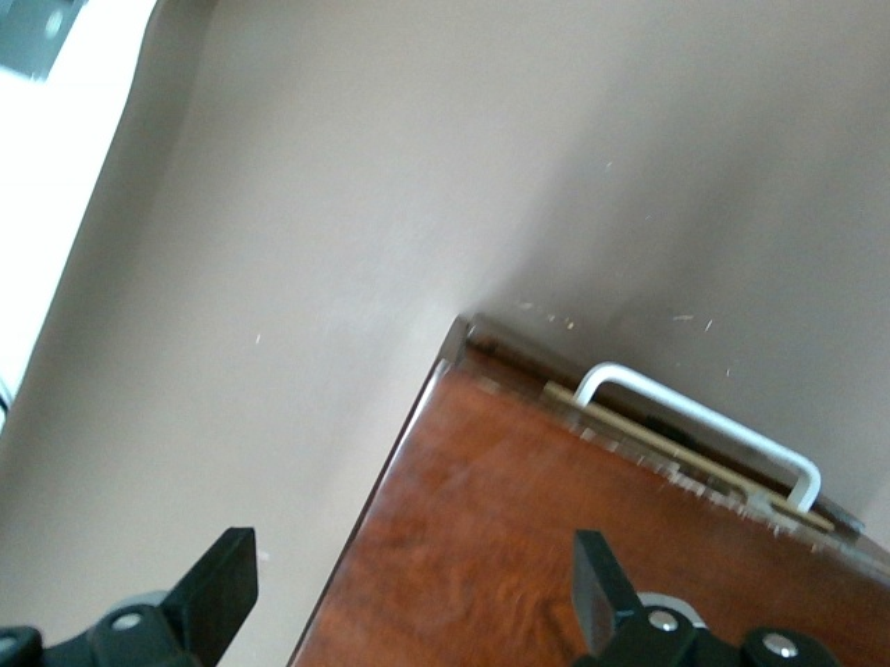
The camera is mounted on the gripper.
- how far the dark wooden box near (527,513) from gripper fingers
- 14.4 centimeters
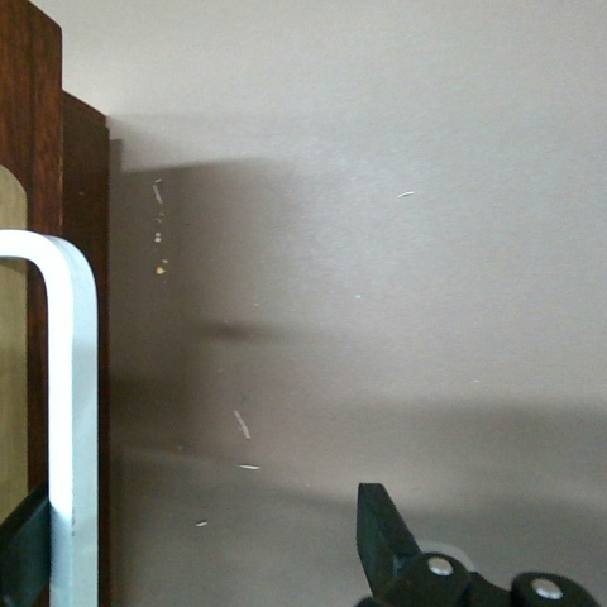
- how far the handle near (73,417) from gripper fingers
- 5.9 centimeters
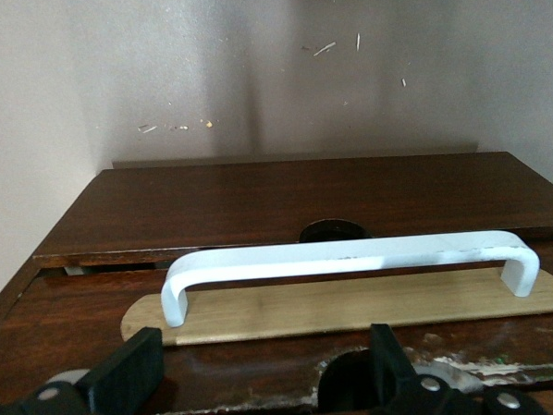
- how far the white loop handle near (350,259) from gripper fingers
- 5.6 centimeters
